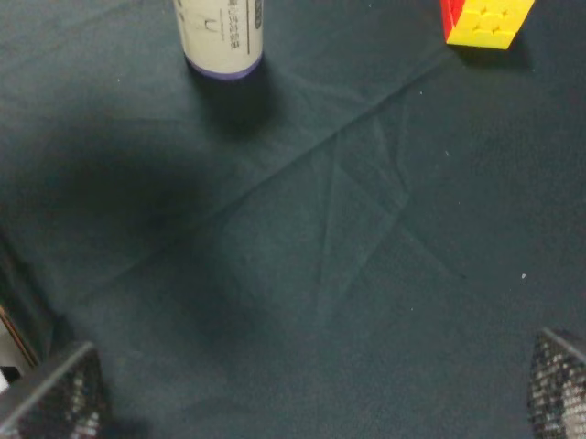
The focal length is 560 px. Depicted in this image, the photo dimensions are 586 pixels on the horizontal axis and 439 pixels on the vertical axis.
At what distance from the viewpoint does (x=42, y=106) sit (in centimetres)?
41.8

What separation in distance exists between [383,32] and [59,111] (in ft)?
0.899

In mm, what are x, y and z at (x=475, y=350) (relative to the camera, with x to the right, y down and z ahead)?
(116, 84, 360)

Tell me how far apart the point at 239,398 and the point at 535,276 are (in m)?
0.218

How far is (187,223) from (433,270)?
0.565ft

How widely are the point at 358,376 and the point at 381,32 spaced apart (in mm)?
299

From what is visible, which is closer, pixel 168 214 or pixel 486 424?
pixel 486 424

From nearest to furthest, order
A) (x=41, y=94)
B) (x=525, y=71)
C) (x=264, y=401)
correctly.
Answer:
1. (x=264, y=401)
2. (x=41, y=94)
3. (x=525, y=71)

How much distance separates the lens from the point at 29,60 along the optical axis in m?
0.437

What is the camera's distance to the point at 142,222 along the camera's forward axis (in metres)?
0.381

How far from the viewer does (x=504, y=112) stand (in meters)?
0.458

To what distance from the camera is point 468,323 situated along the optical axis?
1.209 feet

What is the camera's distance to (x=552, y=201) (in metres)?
0.420

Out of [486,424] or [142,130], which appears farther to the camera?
[142,130]

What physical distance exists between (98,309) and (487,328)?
0.250m

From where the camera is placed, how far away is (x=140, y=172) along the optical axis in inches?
15.72

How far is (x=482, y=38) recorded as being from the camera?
480 millimetres

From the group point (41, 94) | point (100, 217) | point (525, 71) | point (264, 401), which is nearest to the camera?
point (264, 401)

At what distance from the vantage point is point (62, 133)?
409 mm

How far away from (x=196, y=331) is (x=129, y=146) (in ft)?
0.489

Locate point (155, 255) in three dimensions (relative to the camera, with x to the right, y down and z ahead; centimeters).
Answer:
(-9.3, 2.4, 37.0)

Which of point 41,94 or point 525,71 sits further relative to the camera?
point 525,71

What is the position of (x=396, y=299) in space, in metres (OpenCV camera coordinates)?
(0.067, 0.053, 0.372)
